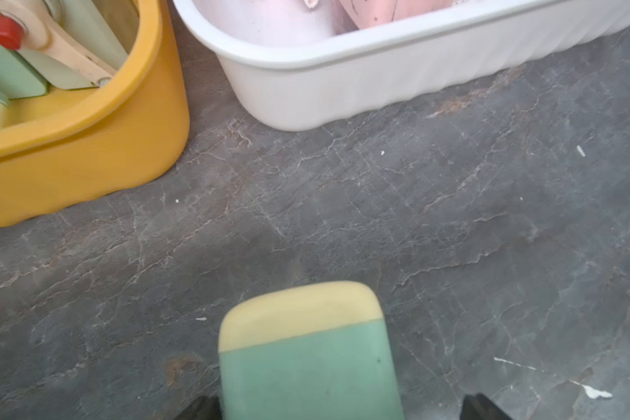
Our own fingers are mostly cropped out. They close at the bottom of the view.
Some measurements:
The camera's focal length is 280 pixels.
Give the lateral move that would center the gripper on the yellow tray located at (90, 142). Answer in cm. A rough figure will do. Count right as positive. -11
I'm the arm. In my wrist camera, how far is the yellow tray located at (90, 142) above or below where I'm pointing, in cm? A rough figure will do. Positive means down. -7
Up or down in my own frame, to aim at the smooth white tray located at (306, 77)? up
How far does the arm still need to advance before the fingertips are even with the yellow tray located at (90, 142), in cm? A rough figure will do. 7
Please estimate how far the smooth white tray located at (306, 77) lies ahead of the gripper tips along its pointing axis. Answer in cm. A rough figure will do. 10
